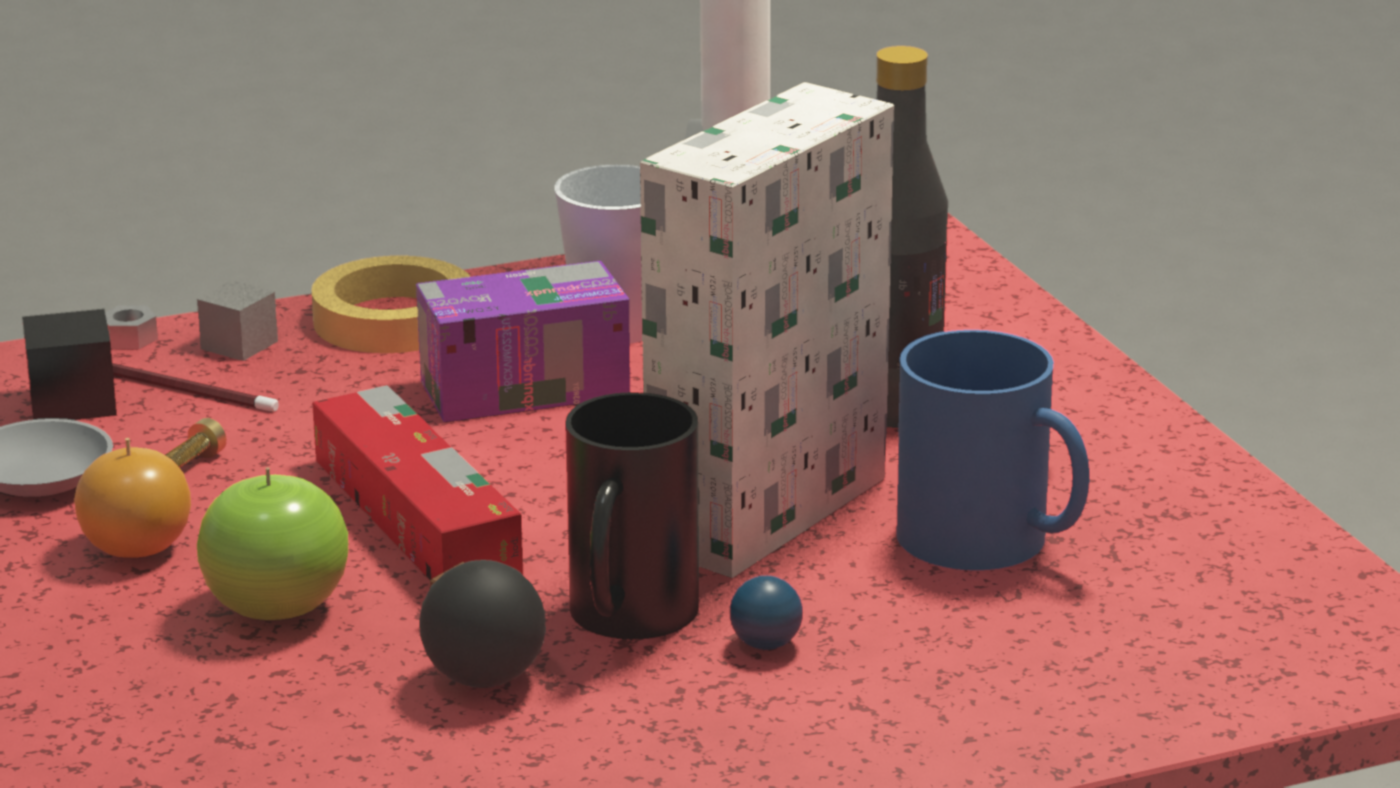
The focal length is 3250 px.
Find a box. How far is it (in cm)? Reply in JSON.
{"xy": [773, 311], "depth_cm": 178.3}
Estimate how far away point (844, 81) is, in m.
4.676
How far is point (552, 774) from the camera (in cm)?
163.5
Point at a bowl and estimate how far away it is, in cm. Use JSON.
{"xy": [48, 455], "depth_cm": 195.5}
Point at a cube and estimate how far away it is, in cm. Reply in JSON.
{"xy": [237, 320], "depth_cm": 207.6}
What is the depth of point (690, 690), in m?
1.709
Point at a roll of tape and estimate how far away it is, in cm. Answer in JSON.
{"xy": [372, 285], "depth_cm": 217.1}
